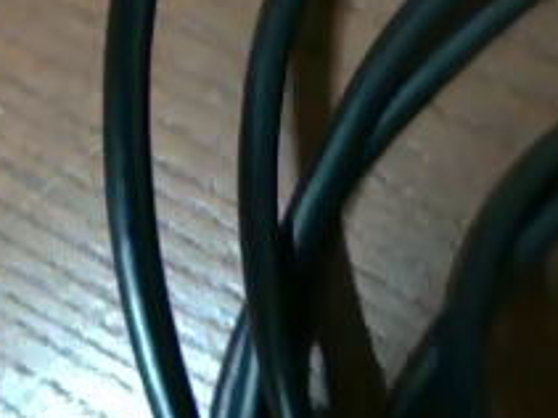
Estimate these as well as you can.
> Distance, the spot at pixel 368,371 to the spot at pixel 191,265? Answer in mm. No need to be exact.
Around 27 millimeters.
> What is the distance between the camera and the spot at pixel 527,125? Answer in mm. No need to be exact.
I'd estimate 103 millimeters.
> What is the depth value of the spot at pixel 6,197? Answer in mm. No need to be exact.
118 millimeters, roughly.
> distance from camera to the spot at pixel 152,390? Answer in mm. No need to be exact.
103 millimeters, roughly.
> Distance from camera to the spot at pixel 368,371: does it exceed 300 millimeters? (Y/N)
N.
